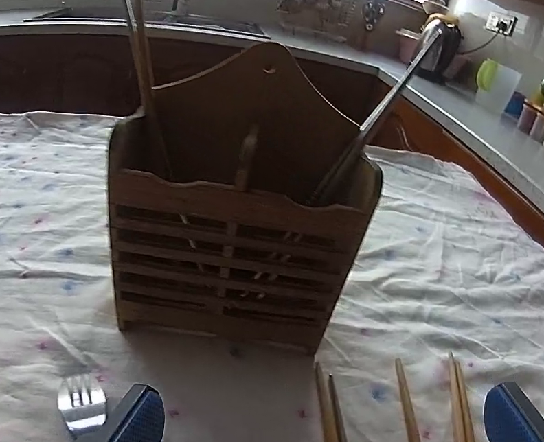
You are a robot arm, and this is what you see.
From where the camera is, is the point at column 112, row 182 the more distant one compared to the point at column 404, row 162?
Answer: no
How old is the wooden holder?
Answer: The photo can't show how old the holder is.
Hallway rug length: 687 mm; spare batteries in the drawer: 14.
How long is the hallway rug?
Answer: 687 mm
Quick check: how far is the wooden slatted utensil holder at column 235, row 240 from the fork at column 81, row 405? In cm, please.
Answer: around 14.5 centimetres
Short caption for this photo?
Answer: Wooden utensil holder on a kitchen table
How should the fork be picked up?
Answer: Grip it gently by its sides
